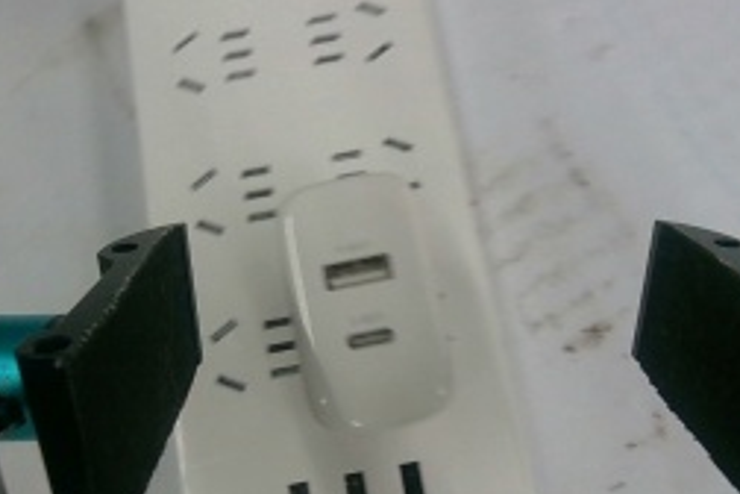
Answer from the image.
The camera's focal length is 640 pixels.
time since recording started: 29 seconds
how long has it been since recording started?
29 seconds
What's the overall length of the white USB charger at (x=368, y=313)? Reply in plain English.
About 0.067 metres, I think.
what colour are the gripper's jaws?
the gripper's jaws are black.
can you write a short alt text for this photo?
a charger plugged into a power strip on a smudged pale surface, seen between two gripper jaws.
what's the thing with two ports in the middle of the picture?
a usb charger
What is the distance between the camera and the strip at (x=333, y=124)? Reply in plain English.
0.176 metres or so.
